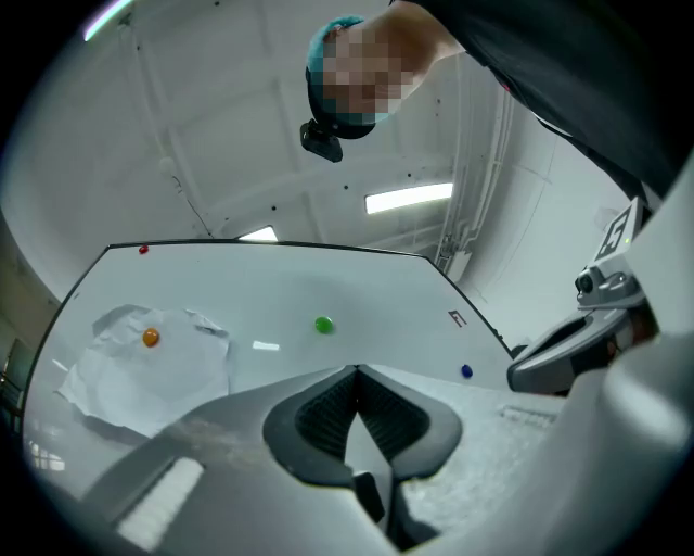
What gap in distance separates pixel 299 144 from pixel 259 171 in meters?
0.601

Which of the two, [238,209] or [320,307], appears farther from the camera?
[238,209]

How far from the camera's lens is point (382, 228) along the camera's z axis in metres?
2.713

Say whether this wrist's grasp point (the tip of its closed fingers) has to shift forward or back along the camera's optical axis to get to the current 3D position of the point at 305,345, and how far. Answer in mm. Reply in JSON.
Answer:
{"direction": "forward", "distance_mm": 131}

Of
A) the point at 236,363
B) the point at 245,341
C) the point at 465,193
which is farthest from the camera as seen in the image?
the point at 465,193

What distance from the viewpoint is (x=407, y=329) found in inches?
13.11

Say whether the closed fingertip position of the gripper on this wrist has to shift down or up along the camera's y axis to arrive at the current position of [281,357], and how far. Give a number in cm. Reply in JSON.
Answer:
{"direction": "down", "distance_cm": 5.9}

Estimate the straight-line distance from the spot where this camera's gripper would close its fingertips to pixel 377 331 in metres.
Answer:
0.207

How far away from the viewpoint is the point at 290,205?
2095 mm

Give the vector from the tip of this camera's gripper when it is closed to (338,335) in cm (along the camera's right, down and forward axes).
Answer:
(-2.9, 4.2, 16.6)

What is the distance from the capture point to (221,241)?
0.371 meters

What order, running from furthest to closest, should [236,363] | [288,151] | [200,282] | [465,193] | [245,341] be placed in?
[465,193] > [288,151] > [200,282] > [245,341] > [236,363]

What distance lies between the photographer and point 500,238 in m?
2.278

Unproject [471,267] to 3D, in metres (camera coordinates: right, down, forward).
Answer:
(2.617, -0.278, 3.105)

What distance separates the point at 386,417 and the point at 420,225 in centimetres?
325.0

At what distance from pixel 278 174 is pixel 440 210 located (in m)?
2.819

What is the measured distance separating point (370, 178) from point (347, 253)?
218.7cm

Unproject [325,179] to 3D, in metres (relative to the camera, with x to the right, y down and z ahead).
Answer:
(-0.344, -1.367, 2.002)

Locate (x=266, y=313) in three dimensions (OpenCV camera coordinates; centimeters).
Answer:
(-14.7, 5.7, 26.2)

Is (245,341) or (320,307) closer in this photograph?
(245,341)

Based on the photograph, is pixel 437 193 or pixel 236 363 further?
pixel 437 193

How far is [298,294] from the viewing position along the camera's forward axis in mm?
318

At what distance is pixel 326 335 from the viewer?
0.269 meters

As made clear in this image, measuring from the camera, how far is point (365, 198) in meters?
1.540

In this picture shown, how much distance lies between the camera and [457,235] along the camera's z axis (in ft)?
8.640

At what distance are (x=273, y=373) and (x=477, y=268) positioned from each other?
154.45 inches

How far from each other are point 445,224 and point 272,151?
2.634 meters
